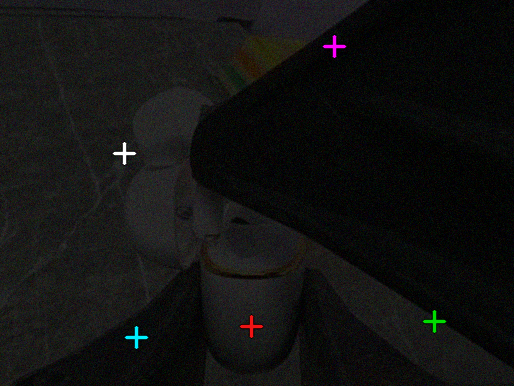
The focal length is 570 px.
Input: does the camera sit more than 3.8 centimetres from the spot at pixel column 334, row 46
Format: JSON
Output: {"answer": true}
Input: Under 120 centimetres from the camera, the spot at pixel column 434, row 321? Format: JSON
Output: {"answer": true}
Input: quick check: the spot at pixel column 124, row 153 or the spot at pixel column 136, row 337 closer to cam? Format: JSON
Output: {"answer": "spot at pixel column 136, row 337"}
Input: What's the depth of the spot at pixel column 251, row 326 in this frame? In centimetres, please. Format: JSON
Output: {"answer_cm": 11.7}
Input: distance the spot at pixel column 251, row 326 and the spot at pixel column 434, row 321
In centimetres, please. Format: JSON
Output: {"answer_cm": 46.4}
